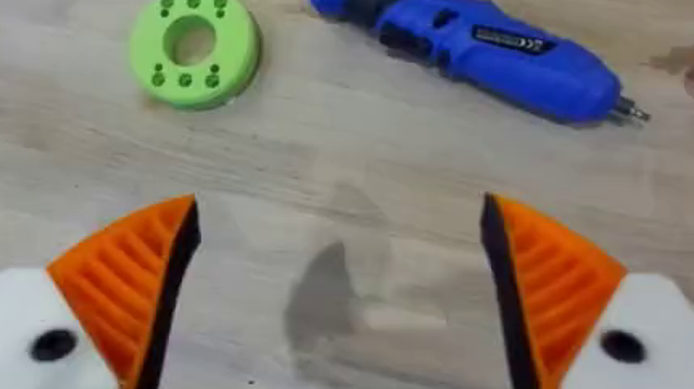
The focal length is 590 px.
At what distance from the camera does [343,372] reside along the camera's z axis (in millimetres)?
378

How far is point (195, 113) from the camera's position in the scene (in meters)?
0.41

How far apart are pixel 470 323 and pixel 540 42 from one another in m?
0.18

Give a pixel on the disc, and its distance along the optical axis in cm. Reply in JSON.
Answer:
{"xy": [195, 47], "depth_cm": 41.8}

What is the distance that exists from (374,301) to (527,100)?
0.16 metres

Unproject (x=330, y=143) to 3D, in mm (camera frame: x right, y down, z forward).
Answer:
(-11, -35, 401)

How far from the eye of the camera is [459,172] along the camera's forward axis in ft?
1.28

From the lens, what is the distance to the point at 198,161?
40.6cm

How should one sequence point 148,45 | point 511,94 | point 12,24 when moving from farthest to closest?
point 12,24 → point 148,45 → point 511,94

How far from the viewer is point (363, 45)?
41.1 centimetres

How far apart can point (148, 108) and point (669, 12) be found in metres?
0.36

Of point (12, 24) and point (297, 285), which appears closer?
point (297, 285)

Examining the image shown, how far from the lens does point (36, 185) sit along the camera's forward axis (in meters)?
0.41

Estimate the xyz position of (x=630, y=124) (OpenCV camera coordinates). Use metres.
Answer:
(0.184, -0.046, 0.388)

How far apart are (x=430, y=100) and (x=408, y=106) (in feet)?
0.05

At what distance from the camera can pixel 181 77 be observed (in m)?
0.40

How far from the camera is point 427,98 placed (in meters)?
0.40

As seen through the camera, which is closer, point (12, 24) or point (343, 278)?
point (343, 278)
